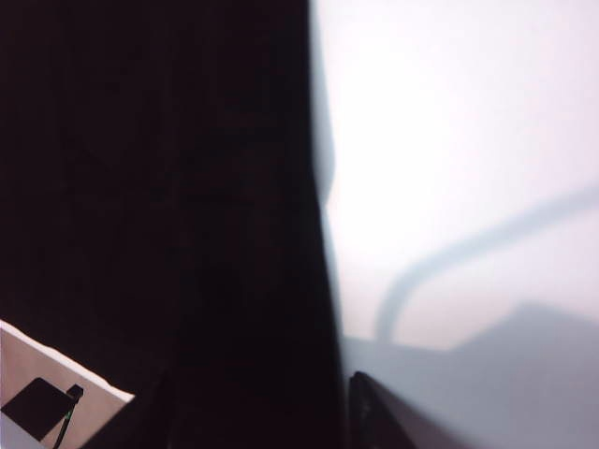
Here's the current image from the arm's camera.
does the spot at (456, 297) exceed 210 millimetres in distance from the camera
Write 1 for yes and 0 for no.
0

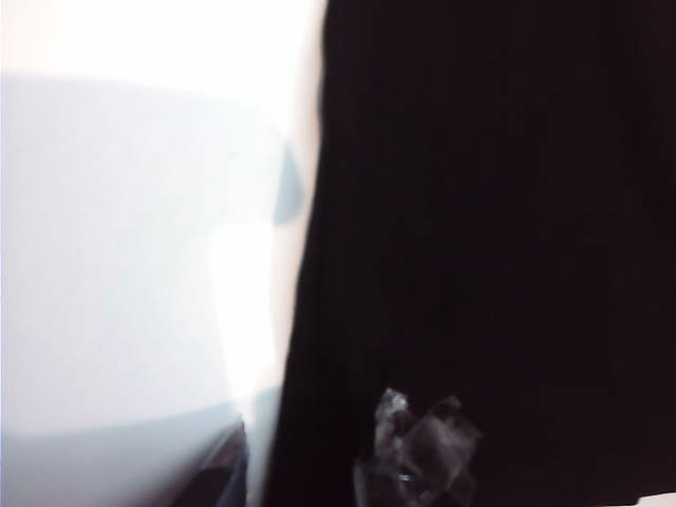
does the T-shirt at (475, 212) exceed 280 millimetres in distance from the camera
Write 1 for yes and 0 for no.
0

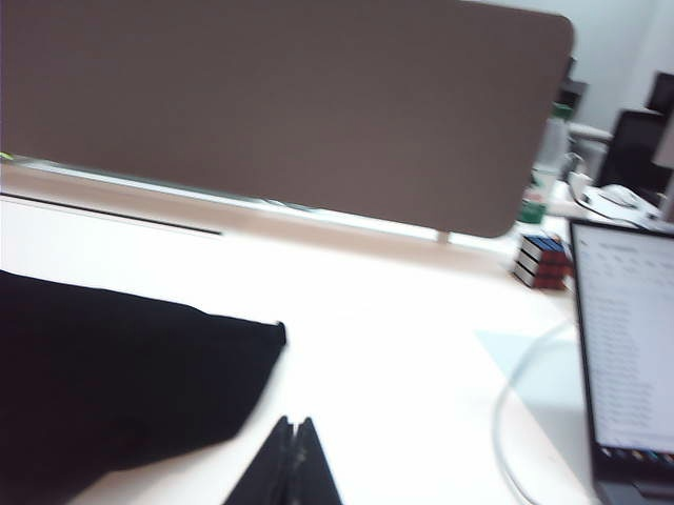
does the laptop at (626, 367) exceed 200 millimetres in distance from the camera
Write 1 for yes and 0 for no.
1

